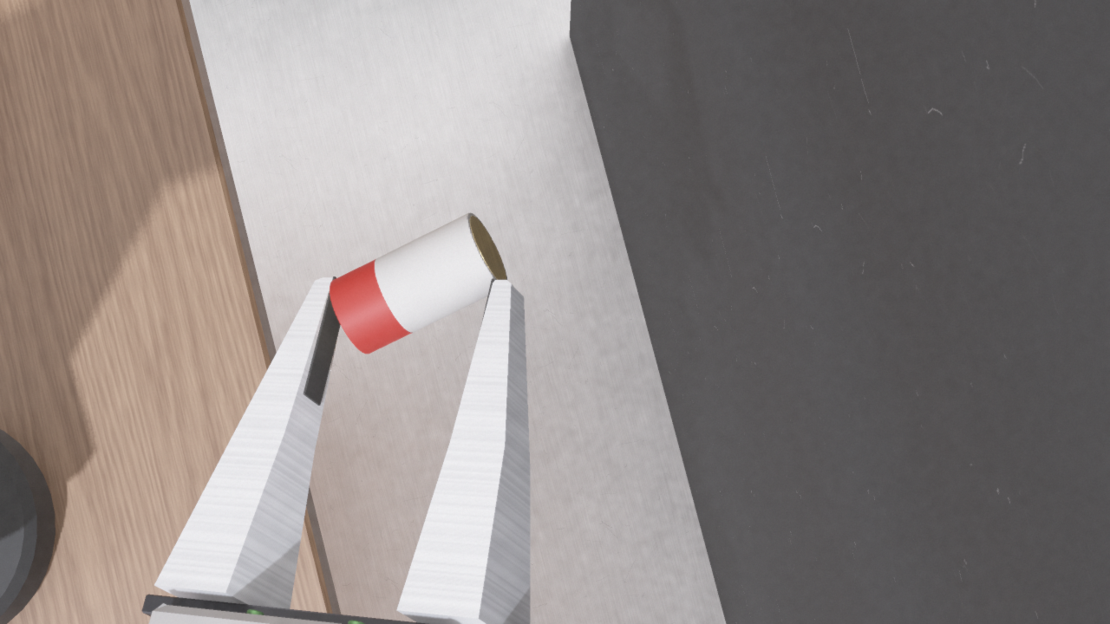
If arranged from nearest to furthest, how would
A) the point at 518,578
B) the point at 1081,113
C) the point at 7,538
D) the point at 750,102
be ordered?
1. the point at 1081,113
2. the point at 518,578
3. the point at 7,538
4. the point at 750,102

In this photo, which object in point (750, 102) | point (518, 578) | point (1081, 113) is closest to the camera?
point (1081, 113)

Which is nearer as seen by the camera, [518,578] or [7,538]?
[518,578]

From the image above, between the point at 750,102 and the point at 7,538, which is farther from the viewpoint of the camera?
the point at 750,102

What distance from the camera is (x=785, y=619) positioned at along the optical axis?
118.8 centimetres

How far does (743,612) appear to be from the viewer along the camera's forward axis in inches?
58.14

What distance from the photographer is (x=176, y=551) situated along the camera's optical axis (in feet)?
1.834

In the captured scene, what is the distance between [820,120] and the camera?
65.6 centimetres

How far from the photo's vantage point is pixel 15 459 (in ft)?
2.382

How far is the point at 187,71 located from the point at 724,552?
0.845 m

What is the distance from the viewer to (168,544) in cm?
75.4

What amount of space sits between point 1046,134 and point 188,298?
1.442 feet

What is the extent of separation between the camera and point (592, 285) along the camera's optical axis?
1717mm

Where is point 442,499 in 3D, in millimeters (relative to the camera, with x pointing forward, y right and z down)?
(535, -32, 54)

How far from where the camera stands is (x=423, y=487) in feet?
5.574

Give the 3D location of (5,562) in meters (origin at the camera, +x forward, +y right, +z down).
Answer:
(0.719, -0.212, 0.096)

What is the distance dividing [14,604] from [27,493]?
0.144ft

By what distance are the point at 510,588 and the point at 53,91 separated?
0.354 meters

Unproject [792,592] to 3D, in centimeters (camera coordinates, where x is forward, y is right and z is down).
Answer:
(111.2, 14.1, 16.7)

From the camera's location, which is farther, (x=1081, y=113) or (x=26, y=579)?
(x=26, y=579)

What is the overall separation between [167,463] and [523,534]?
26.0 cm

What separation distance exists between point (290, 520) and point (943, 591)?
23.5 centimetres

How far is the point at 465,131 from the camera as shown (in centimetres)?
173.1
